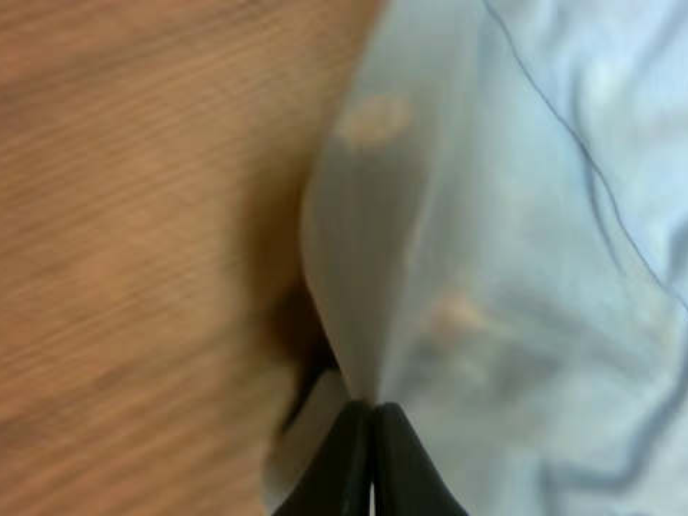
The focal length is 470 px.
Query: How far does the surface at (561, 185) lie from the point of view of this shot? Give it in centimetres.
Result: Around 16.6 cm
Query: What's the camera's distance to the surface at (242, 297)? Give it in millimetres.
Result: Around 157 mm
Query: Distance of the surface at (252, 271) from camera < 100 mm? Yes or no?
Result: No
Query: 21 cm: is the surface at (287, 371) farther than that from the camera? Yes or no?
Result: No
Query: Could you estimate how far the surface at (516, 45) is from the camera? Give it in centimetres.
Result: Around 15.1 cm
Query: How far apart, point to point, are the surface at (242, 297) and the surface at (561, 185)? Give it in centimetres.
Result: Around 12.1 cm
